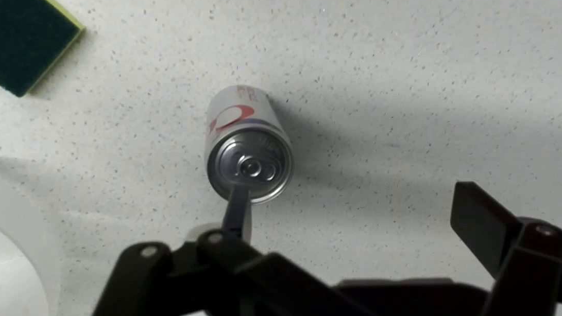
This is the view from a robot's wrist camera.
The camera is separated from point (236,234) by 12.2 cm.
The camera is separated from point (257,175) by 23.3 cm.
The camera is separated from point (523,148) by 38.5 cm.
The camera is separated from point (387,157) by 36.4 cm.
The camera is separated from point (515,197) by 41.0 cm.
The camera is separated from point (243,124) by 22.1 cm.
